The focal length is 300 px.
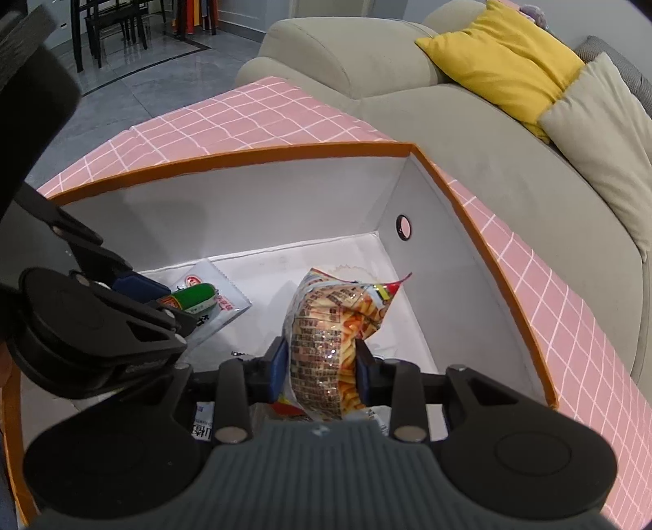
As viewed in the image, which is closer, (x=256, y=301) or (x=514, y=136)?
(x=256, y=301)

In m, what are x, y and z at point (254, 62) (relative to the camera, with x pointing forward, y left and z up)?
(0.559, 0.154, 0.481)

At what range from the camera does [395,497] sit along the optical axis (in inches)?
1.53

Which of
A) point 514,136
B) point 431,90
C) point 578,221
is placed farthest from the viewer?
point 431,90

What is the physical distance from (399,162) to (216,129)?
0.264 meters

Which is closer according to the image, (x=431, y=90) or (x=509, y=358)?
(x=509, y=358)

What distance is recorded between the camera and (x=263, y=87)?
1.458 ft

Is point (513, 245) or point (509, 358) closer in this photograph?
point (509, 358)

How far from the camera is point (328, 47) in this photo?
1.606 feet

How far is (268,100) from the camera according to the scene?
0.421m

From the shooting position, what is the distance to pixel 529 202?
39.5 cm

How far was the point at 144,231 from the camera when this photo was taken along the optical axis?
203 mm

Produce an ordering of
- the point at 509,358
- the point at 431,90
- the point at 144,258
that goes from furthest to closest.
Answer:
1. the point at 431,90
2. the point at 144,258
3. the point at 509,358

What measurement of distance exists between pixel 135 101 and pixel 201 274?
1.414 m

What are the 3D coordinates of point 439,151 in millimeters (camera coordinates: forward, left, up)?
(428, -184, 194)

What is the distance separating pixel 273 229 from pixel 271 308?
67 millimetres

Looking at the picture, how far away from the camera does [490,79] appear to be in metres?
0.535

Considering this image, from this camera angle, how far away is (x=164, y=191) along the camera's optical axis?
18.0cm

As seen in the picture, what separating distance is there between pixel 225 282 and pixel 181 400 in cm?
19.1

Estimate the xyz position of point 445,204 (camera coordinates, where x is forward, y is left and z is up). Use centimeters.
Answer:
(19.9, -8.6, 4.9)

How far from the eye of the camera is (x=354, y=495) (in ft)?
0.132

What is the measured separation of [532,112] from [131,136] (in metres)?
0.796

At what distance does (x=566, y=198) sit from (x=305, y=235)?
19.90 inches
